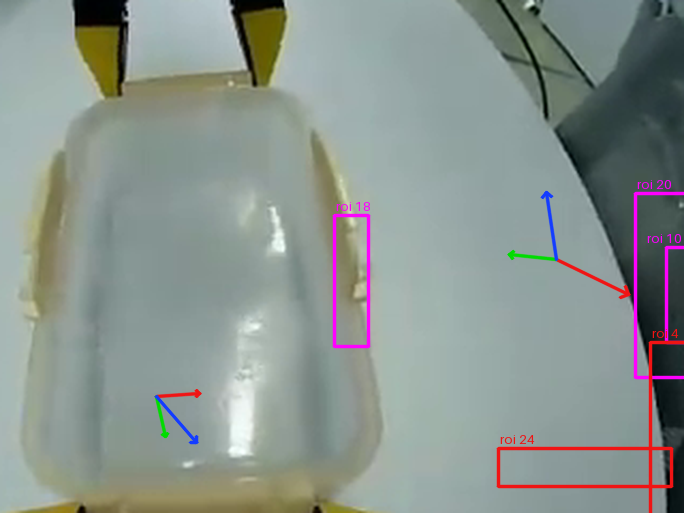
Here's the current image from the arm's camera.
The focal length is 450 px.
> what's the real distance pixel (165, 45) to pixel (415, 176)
about 0.228m
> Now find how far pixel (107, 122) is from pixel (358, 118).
about 0.176m
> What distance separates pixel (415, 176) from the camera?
about 0.285m
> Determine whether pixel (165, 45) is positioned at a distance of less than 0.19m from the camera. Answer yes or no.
no
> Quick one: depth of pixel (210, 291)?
about 0.188m
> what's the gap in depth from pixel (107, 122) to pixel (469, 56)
about 0.218m
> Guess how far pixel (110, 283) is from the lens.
about 0.182m
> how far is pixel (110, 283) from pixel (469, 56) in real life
about 0.379m
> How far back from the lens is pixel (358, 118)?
about 0.307m
